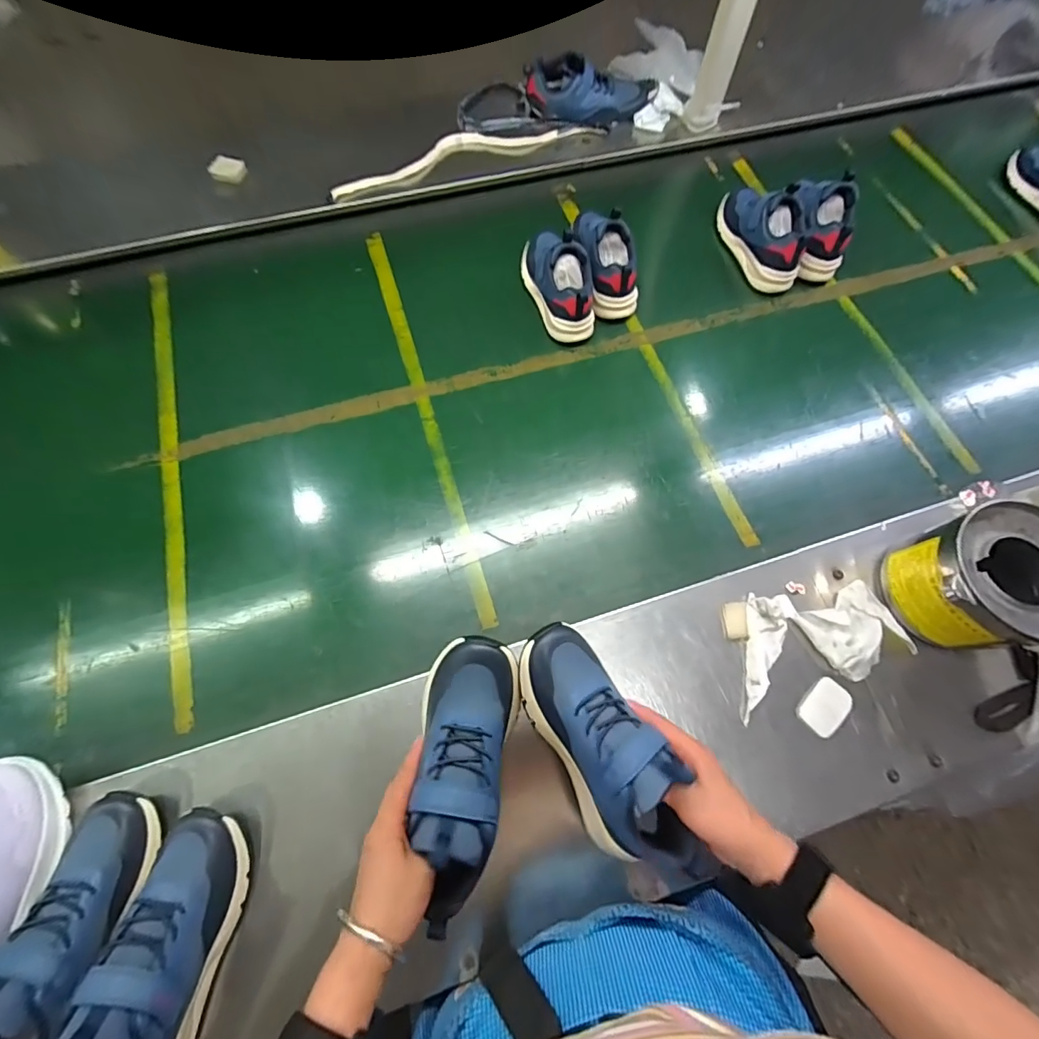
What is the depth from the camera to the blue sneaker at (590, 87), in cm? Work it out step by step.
Edges: (524, 79), (650, 101)
True size across the view ≈ 22.4 cm
Size in pixels = √((650 − 524)² + (101 − 79)²) = 128 px
Focal length ≈ 470 px
Depth = focal length × true size / size in pixels = 470 × 22.4 / 128 = 82.2 cm
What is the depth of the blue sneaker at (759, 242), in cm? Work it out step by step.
Edges: (765, 193), (765, 294)
True size across the view ≈ 16.1 cm
Size in pixels = 294 − 193 = 101 px
Depth = focal length × true size / size in pixels = 470 × 16.1 / 101 = 74.9 cm
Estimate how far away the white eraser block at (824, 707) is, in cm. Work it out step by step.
Edges: (844, 687), (809, 728)
True size across the view ≈ 5.9 cm
Size in pixels = √((844 − 809)² + (728 − 687)²) = 54 px
Depth = focal length × true size / size in pixels = 470 × 5.9 / 54 = 51.4 cm
